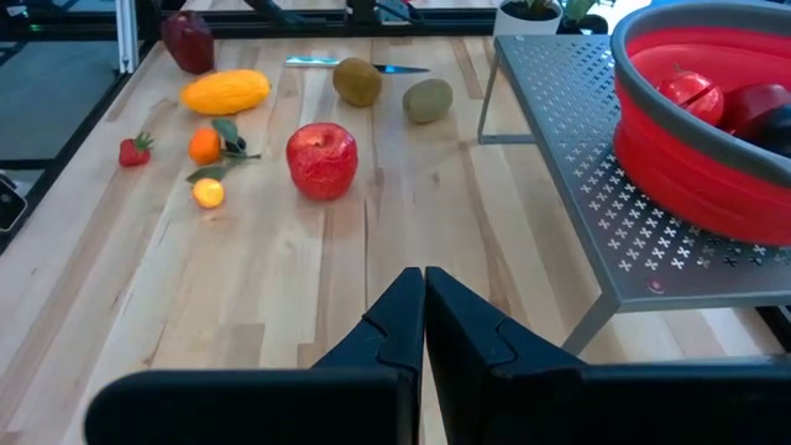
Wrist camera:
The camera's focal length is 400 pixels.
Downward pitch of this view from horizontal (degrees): 50
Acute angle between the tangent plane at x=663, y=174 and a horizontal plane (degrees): 67
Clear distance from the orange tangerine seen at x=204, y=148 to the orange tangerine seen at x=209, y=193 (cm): 5.6
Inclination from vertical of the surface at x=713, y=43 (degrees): 36
